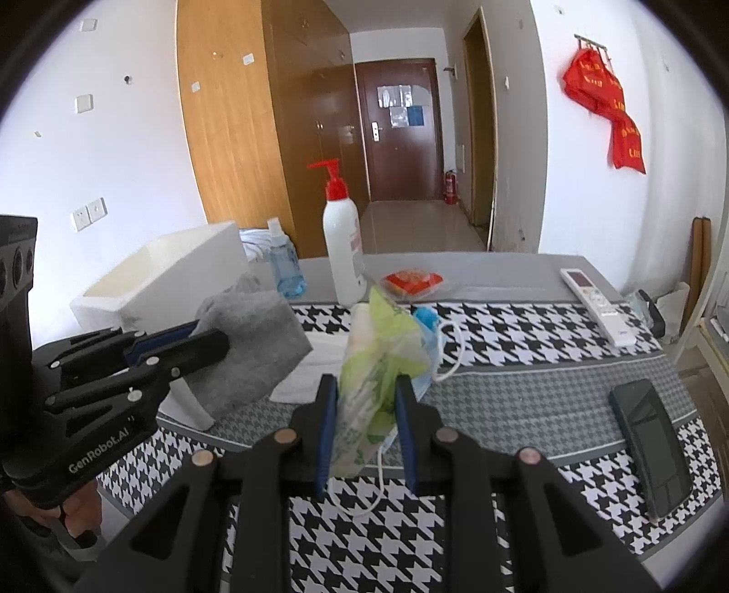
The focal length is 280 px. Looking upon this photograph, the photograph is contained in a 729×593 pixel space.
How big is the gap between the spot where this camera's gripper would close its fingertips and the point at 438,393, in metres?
0.15

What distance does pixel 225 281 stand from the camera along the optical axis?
26.6cm

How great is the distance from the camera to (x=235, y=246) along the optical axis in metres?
0.28

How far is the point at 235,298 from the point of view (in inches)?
5.95

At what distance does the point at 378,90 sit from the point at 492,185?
1.97 m

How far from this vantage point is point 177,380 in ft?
0.66

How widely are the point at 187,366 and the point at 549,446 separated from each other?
279mm

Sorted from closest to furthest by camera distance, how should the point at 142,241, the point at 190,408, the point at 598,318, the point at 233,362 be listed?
the point at 233,362, the point at 190,408, the point at 598,318, the point at 142,241

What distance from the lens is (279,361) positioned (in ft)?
0.48

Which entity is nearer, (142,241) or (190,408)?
(190,408)

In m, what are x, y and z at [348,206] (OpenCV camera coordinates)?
(-0.020, -0.130, 0.331)

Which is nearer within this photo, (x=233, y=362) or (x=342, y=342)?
(x=233, y=362)

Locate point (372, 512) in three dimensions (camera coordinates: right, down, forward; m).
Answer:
(0.005, 0.154, 0.172)

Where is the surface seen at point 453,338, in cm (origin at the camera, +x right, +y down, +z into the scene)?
(10.4, 3.3, 31.9)

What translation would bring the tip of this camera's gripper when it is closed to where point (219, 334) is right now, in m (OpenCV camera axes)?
(-0.080, -0.024, 0.008)

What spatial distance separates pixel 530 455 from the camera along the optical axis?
63 millimetres

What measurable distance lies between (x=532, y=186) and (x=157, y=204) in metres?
1.91

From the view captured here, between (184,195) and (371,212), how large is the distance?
241.5 cm

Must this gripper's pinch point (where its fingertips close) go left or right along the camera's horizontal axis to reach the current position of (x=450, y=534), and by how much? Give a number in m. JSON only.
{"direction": "right", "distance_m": 0.018}

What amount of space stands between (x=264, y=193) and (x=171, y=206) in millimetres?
536

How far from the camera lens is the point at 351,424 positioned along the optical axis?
10.6 centimetres

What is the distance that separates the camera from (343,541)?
6.04 inches

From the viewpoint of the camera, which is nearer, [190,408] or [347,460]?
[347,460]

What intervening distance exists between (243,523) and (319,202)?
1.94m

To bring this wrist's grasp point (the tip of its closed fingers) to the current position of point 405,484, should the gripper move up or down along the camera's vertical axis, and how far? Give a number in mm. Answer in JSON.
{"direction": "down", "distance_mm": 101}

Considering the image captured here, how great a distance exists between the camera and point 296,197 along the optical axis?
1431 mm

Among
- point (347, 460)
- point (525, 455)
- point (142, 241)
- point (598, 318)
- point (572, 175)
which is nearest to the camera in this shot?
point (525, 455)
